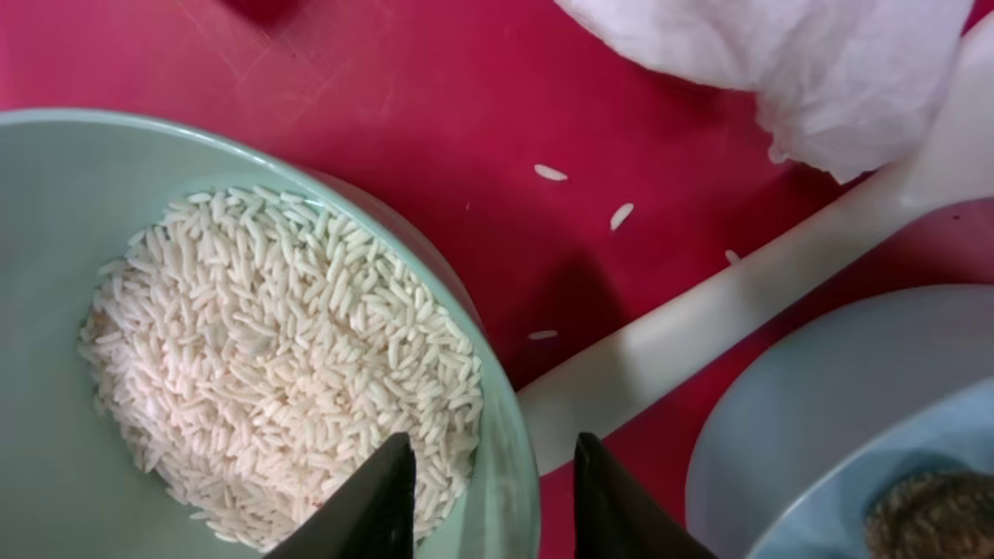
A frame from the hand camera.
Q: For the pale green bowl at x=73, y=472, the stationary target, which direction must the tissue at x=844, y=61 be moved horizontally in the image?
A: Left
Q: With the tissue at x=844, y=61 as the destination, does the pale green bowl at x=73, y=472 travel closer to the camera or farther from the camera?
A: Closer
Q: If the robot picked up the pale green bowl at x=73, y=472 and carried it over to the tissue at x=844, y=61, would it move up or down in the image?
A: Up
